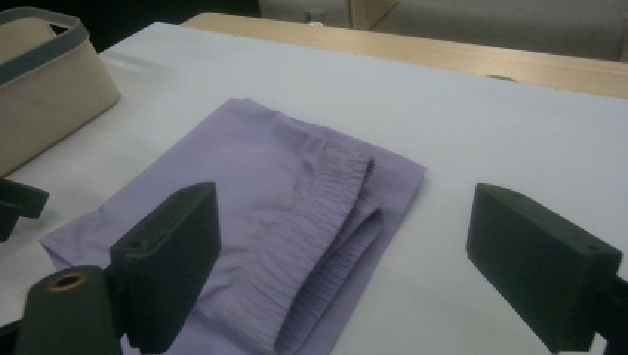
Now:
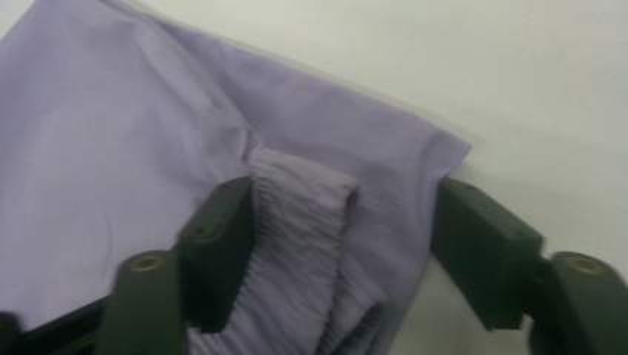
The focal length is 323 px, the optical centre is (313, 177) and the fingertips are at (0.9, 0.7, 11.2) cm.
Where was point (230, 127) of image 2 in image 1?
[318, 138]
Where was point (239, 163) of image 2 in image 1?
[321, 151]
